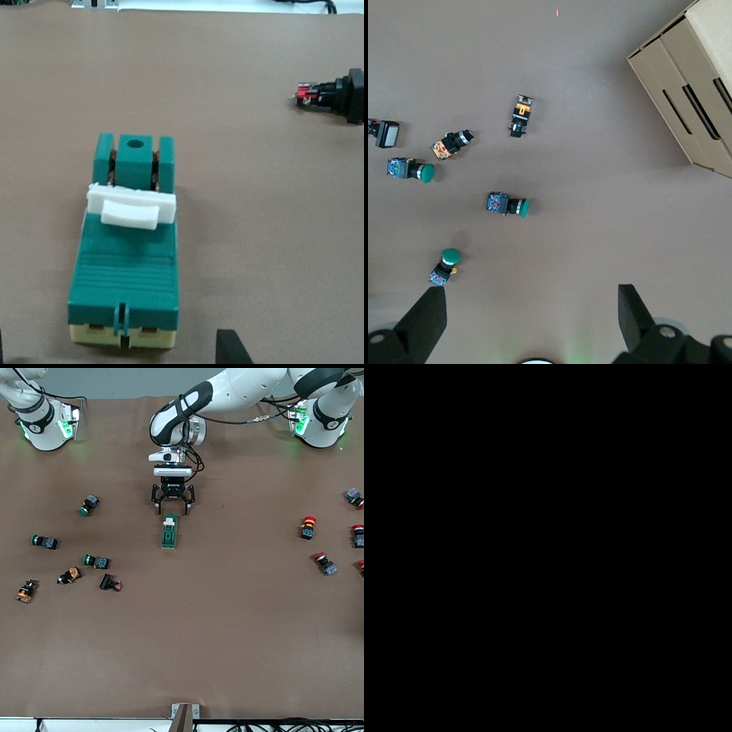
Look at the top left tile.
**How far apart sideways are the gripper tips and the switch at pixel (126, 265), and in what direction?**
right: 0.8cm

